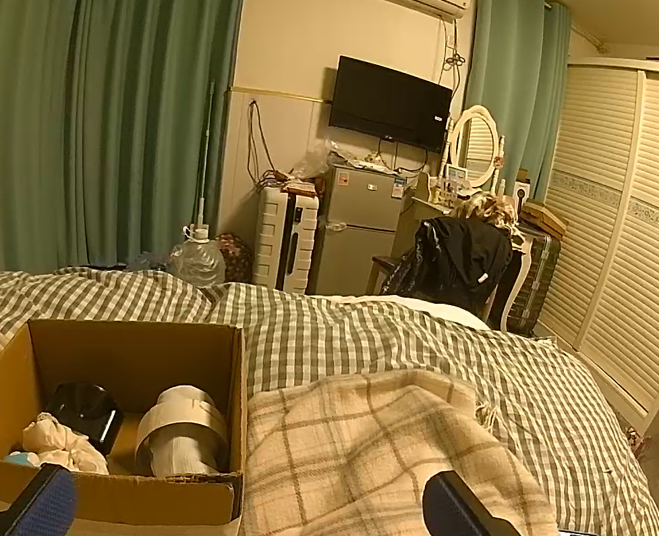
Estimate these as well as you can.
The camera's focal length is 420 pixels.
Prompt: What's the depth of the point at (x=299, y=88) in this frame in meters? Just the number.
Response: 1.95

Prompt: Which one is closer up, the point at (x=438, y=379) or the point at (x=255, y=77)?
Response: point at (x=438, y=379)

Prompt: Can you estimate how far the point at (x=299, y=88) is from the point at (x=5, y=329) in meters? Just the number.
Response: 1.87

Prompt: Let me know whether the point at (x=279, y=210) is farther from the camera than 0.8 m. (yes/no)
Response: yes

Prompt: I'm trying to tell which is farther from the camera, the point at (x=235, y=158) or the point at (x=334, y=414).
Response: point at (x=235, y=158)

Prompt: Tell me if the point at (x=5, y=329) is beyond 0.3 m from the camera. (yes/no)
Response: yes

